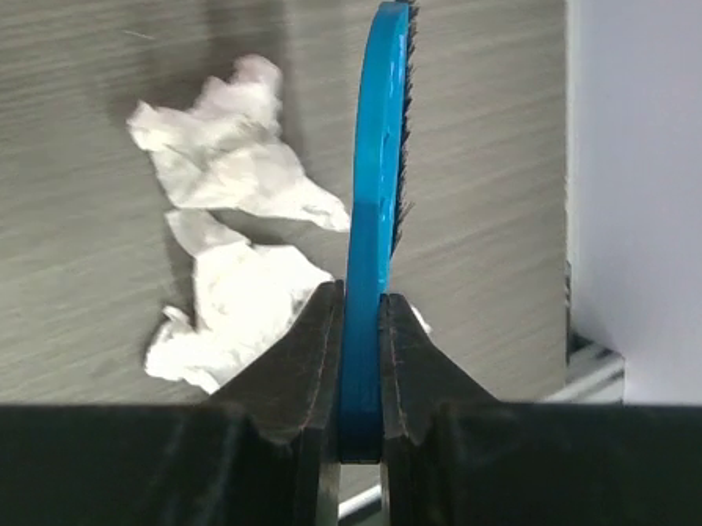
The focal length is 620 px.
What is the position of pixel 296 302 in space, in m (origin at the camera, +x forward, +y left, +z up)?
(0.320, 0.028, -0.020)

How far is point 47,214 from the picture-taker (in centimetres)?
26.1

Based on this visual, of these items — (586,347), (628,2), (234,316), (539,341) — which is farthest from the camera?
(586,347)

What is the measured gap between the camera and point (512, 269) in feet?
1.305

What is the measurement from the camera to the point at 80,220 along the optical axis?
0.877 ft

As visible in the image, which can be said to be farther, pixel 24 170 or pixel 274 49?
pixel 274 49

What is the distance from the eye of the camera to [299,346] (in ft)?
0.342

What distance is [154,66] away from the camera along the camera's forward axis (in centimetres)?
25.9

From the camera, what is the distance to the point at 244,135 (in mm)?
272

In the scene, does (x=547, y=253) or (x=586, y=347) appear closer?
(x=547, y=253)

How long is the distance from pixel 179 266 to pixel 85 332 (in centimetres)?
5.1

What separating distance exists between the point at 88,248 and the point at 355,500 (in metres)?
0.215

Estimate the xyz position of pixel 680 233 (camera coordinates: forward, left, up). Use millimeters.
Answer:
(382, -210, 19)

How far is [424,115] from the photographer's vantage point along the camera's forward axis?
328mm

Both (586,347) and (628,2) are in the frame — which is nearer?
(628,2)

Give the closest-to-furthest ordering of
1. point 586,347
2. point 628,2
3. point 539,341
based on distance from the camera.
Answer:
1. point 628,2
2. point 539,341
3. point 586,347

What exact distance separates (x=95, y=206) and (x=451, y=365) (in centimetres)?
21.7

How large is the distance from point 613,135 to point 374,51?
29.8 centimetres

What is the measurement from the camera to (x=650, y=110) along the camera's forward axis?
14.52 inches

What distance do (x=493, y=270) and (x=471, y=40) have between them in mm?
144

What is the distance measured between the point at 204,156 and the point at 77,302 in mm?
86

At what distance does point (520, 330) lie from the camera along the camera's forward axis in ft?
1.380

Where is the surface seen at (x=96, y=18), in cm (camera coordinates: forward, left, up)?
(24.3, 10.2, 9.8)
